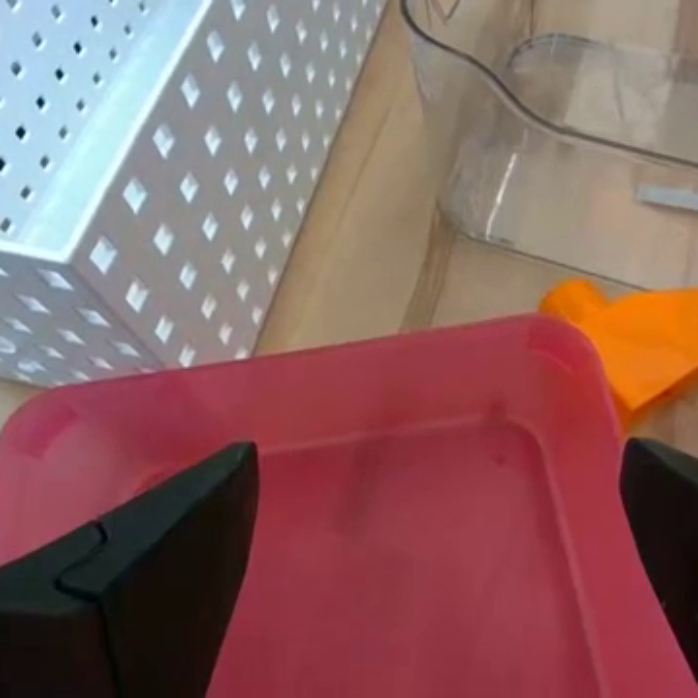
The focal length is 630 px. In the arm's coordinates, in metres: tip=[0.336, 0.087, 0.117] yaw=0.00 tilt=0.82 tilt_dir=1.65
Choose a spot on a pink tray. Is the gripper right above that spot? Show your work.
Pink tray: at (444, 580)
Going straight down, the gripper lands at: (448, 571)
Gap right in the image ≈ -0.001 m
Gap up in the image ≈ -0.004 m
Image right, in the arm's axes = (cos(yaw), sin(yaw)) = (cos(0.00), sin(0.00)) = (1.000, 0.000)
Image up, in the arm's axes = (-sin(yaw), cos(yaw)) = (0.000, 1.000)
Move = gap right × image right + gap up × image up = -0.001 × (1.000, 0.000) + (-0.004) × (0.000, 1.000) = (-0.001, -0.004) m
Target = tip + move = (0.336, 0.087) + (-0.001, -0.004) = (0.335, 0.083) m
Distance to move = √((-0.001)² + (-0.004)²) = 0.004 m
Lined up (within 0.02 m)? 0.004 < 0.02, so yes
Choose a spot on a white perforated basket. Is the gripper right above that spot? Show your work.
White perforated basket: at (43, 163)
Going straight down, the gripper lands at: (448, 571)
Gap right in the image ≈ -0.194 m
Gap up in the image ≈ 0.196 m
Image right, in the arm's axes = (cos(yaw), sin(yaw)) = (cos(0.00), sin(0.00)) = (1.000, 0.000)
Image up, in the arm's axes = (-sin(yaw), cos(yaw)) = (0.000, 1.000)
Move = gap right × image right + gap up × image up = -0.194 × (1.000, 0.000) + 0.196 × (0.000, 1.000) = (-0.194, 0.196) m
Target = tip + move = (0.336, 0.087) + (-0.194, 0.196) = (0.142, 0.283) m
Distance to move = √((-0.194)² + 0.196²) = 0.276 m
Lined up (within 0.02 m)? 0.276 ≥ 0.02, so no
